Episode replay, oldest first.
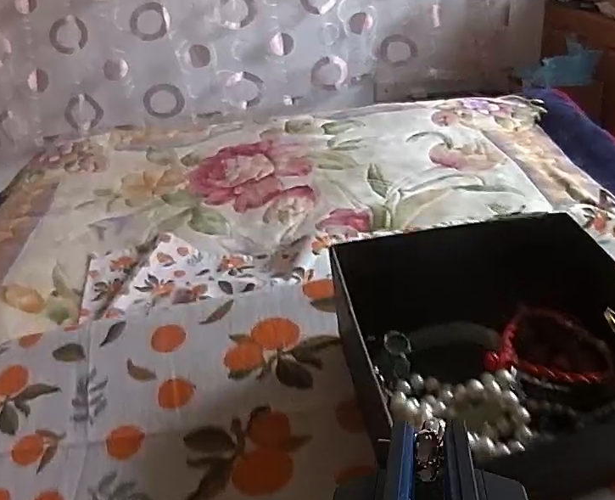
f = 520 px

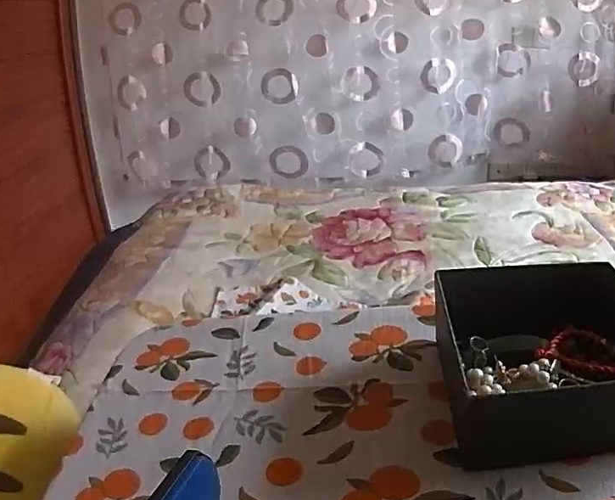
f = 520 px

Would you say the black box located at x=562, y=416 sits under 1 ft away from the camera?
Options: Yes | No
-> Yes
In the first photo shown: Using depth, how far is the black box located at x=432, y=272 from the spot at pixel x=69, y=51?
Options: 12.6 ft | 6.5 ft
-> 6.5 ft
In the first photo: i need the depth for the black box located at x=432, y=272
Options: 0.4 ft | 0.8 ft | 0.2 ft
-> 0.8 ft
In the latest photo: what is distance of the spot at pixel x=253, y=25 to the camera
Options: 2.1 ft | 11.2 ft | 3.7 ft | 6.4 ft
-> 6.4 ft
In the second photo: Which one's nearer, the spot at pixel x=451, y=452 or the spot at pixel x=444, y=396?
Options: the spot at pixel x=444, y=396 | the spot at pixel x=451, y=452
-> the spot at pixel x=451, y=452
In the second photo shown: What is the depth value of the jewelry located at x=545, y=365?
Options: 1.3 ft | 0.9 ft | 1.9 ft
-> 0.9 ft
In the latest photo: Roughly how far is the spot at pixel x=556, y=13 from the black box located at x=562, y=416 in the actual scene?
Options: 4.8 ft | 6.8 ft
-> 6.8 ft
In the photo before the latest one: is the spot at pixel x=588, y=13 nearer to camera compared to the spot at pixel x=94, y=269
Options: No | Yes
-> No
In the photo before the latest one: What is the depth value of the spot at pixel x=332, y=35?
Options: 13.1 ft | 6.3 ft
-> 6.3 ft
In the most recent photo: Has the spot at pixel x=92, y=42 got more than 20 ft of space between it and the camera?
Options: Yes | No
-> No
